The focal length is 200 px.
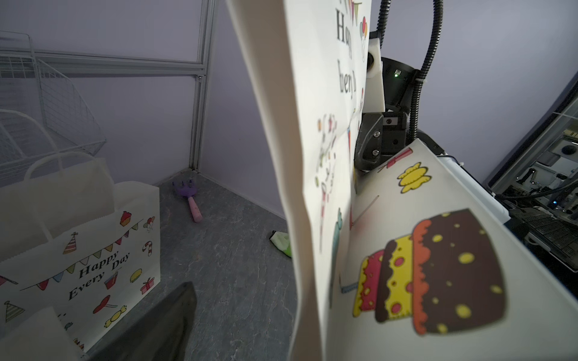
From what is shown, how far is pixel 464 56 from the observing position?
1.730 ft

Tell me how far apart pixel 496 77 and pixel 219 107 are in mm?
850

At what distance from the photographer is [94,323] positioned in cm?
36.1

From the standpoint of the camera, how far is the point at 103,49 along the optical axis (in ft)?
1.494

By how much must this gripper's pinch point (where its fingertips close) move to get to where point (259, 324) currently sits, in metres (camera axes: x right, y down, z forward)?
(-0.079, 0.284, 0.397)

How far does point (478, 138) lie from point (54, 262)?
3.033ft

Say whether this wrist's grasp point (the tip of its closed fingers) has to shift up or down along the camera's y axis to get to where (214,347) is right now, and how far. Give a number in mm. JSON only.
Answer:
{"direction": "down", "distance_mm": 289}

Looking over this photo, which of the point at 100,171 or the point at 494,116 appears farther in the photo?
the point at 494,116

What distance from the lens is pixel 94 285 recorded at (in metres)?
0.324

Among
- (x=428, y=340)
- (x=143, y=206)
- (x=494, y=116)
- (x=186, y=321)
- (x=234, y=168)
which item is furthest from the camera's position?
(x=234, y=168)

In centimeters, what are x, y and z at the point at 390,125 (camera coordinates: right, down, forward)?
(11.1, -5.5, 22.8)

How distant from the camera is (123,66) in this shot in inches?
19.36

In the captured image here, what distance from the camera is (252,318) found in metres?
0.498

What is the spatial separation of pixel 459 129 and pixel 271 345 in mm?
738

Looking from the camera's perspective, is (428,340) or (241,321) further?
(241,321)

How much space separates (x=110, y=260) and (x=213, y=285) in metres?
0.255

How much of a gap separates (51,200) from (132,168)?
35.0 centimetres

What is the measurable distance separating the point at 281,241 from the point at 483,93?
2.324ft

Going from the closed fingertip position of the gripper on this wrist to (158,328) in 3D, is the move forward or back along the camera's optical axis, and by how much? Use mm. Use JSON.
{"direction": "back", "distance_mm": 23}

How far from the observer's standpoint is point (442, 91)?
0.566 meters

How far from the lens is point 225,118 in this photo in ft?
2.581

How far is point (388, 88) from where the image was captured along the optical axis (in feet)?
0.831

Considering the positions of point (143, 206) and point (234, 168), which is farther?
point (234, 168)

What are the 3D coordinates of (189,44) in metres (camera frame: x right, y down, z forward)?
(-0.331, -0.407, 0.656)

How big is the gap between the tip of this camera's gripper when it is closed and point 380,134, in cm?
18.2

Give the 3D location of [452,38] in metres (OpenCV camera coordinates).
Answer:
(0.415, -0.338, 0.521)

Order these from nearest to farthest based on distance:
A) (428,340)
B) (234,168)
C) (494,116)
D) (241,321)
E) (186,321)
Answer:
(428,340) → (186,321) → (241,321) → (494,116) → (234,168)
